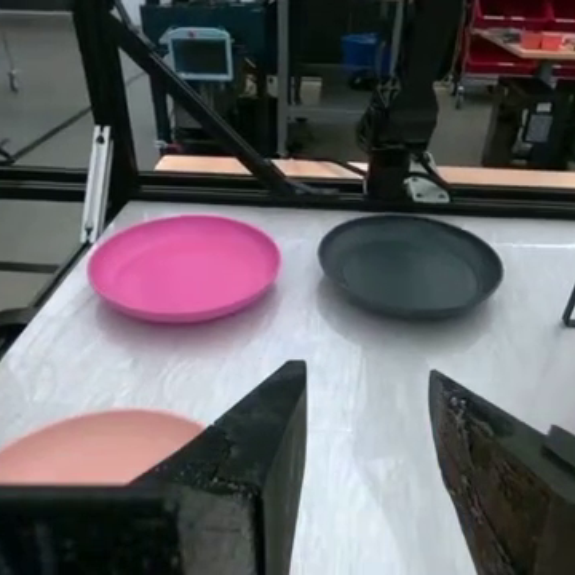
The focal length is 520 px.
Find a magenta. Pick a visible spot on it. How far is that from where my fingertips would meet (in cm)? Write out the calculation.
Where the fingertips would meet: at (360, 377), depth: about 10.9 cm
Magenta: at (184, 264), depth: about 54.5 cm
Forward = object depth - fingertip depth = 54.5 - 10.9 = 43.6 cm
Right of the fingertips: about -14.3 cm
Down from the fingertips: about -4.5 cm
Straight-line distance = sqrt(forward^2 + right^2 + down^2) = sqrt(43.6^2 + (-14.3)^2 + (-4.5)^2) = 46.1 cm
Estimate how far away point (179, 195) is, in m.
0.67
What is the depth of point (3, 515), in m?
0.04
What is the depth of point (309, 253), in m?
0.58
